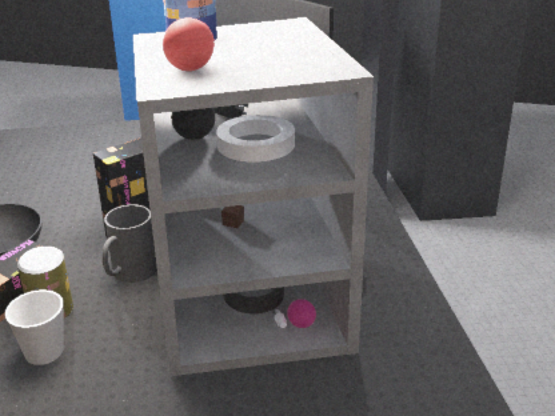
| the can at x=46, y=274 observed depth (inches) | 37.8 |
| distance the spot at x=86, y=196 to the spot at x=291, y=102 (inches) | 22.5 |
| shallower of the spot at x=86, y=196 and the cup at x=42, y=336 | cup at x=42, y=336 |
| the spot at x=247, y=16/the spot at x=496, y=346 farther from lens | spot at x=496, y=346 |
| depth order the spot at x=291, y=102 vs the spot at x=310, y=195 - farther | spot at x=291, y=102 |
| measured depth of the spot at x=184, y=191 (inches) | 31.6 |
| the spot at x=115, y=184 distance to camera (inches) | 44.5 |
